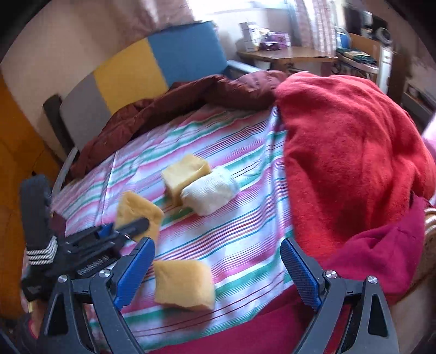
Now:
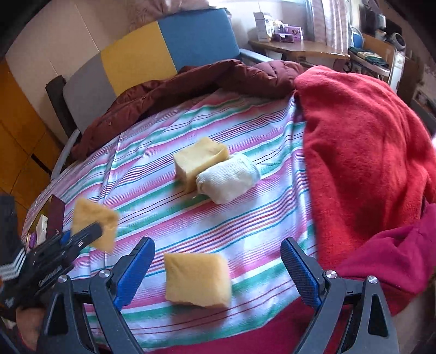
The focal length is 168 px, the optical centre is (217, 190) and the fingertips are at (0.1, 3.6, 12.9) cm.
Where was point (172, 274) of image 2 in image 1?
[161, 279]
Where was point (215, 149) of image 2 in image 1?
[198, 165]
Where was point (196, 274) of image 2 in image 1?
[180, 279]
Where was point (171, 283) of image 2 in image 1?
[160, 287]
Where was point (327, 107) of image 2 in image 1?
[305, 114]
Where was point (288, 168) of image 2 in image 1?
[267, 178]
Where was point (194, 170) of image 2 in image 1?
[179, 185]
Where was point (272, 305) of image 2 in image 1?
[253, 307]
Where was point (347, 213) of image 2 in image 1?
[327, 217]
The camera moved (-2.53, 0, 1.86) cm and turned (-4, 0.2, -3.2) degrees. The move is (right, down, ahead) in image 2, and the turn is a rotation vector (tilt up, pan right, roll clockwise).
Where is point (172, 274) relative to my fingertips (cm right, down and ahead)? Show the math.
Same point in image 1: (161, 279)
Lens distortion: too large to triangulate
Estimated depth ≈ 15.6 cm
Right of the camera ≈ -4.7 cm
Down from the camera ≈ 8.8 cm
From the fingertips = (right, down, depth) - fingertips = (-4.7, 8.8, 15.6) - (0.1, 3.6, 12.9) = (-4.8, 5.2, 2.7) cm
Would closing now pinch that exact spot? no
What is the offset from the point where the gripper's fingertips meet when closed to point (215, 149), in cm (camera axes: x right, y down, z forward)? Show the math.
Same point in image 1: (198, 165)
Lens distortion: small
Corrected for the turn = (198, 165) rotated by (4, -0.2, 3.2) degrees = (199, 152)
Disparity in x = 199 - 215 = -16 px
Pixels from centre = 199 - 217 = -18 px
Depth = (focal length × move right - pixels from centre × move ahead) / disparity = (168 × (-2.53) - (-18) × 1.86) / (-16) = (-425.04 - (-33.48)) / (-16) = -391.56 / (-16) = 24.5 cm
Right of the camera ≈ -0.2 cm
Down from the camera ≈ -6.2 cm
From the fingertips = (right, down, depth) - fingertips = (-0.2, -6.2, 24.5) - (0.1, 3.6, 12.9) = (-0.3, -9.8, 11.6) cm
Would closing now pinch that exact spot? no
